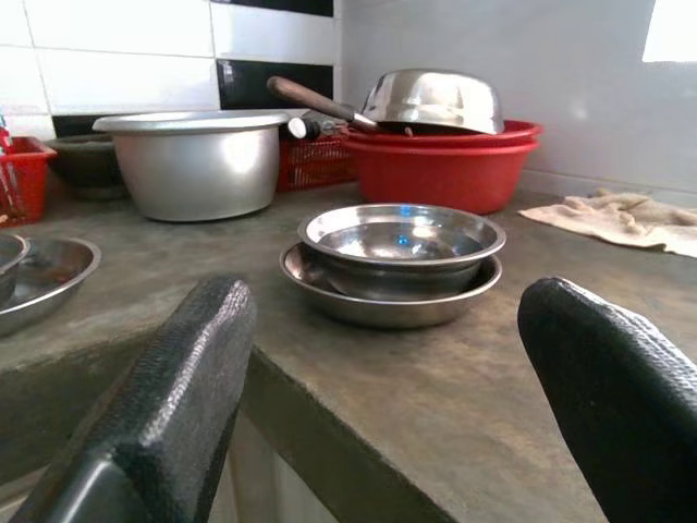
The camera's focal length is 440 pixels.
Q: What's the depth of the spot at [35, 338] in this frame?
A: The spot at [35, 338] appears at a camera distance of 29.5 cm.
Q: Where along the depth axis is the spot at [40, 208], counting from the camera?
A: The distance from the camera to the spot at [40, 208] is 55.2 cm.
Q: Okay, the spot at [524, 223] versus the spot at [662, 408]: which one's closer to the camera?
A: For the spot at [524, 223] versus the spot at [662, 408], closer to the camera is the spot at [662, 408].
Q: What depth would a depth sensor at the camera report for the spot at [23, 447]?
A: From the lens, the spot at [23, 447] is about 27.6 cm away.
Q: Say whether the spot at [322, 187] is located less than 50 cm from the camera that shot this. Answer yes or no.
A: No.
Q: Find the distance between the spot at [99, 72] and the camera.
A: From where the picture was taken, the spot at [99, 72] is about 74.2 cm away.
